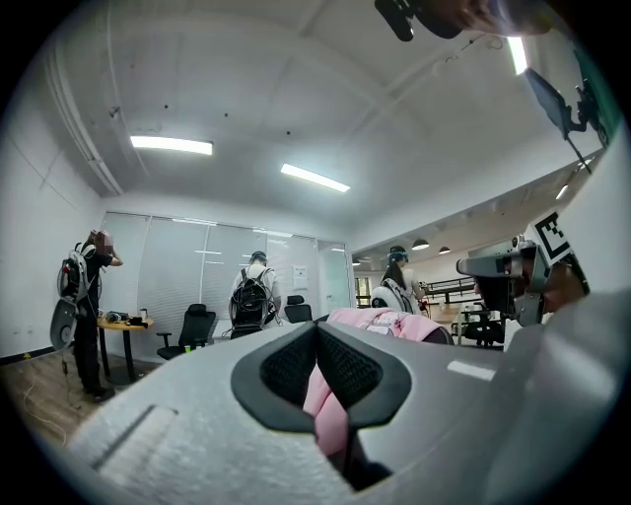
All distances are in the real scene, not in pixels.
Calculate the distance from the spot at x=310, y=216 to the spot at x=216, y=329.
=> 2.948 metres
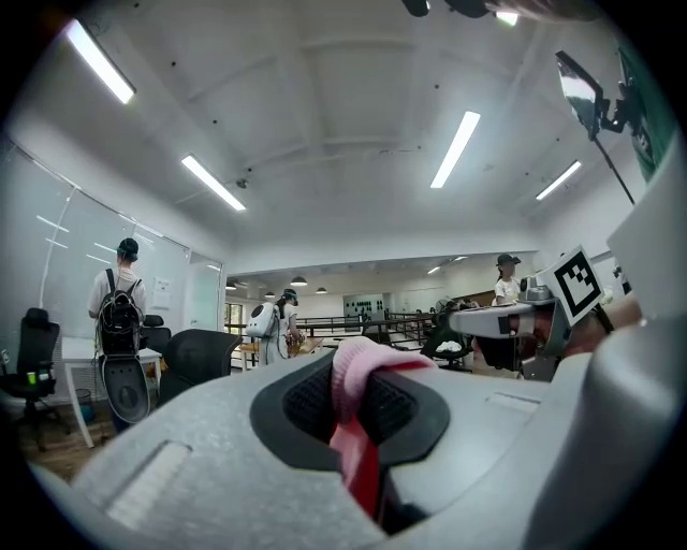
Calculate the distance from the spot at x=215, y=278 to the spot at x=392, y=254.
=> 3.856 metres
